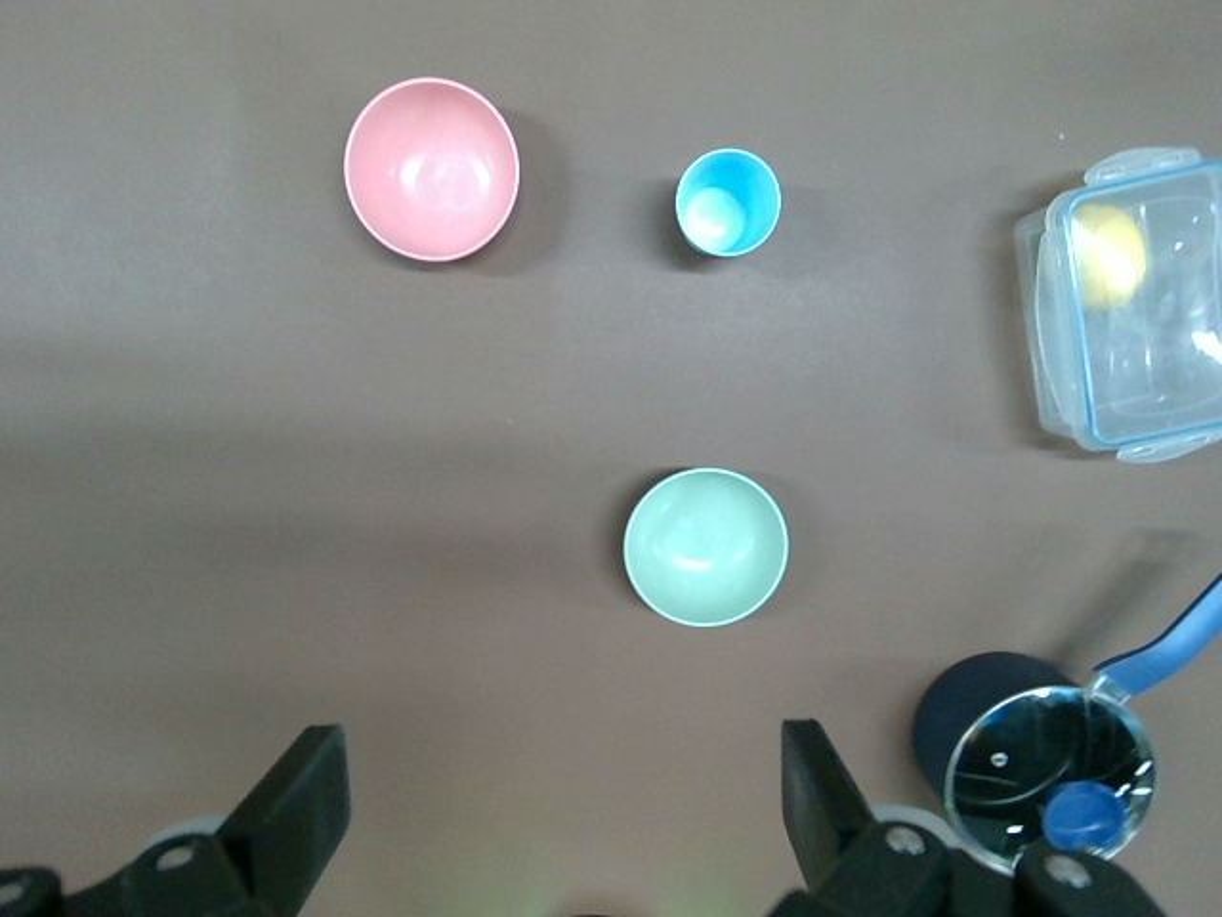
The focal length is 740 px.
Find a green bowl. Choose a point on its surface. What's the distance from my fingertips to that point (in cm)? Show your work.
Where the fingertips would meet: at (567, 730), depth ≈ 16.4 cm
Green bowl: at (707, 539), depth ≈ 64.7 cm
Ahead = object depth - fingertip depth = 64.7 - 16.4 = 48.3 cm
Right of the fingertips ≈ 9.1 cm
Down from the fingertips ≈ 0.9 cm
Distance = sqrt(ahead^2 + right^2 + down^2) = sqrt(48.3^2 + 9.1^2 + 0.9^2) = 49.2 cm
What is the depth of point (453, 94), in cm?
56.2
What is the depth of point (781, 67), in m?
0.591
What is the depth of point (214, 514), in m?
0.659
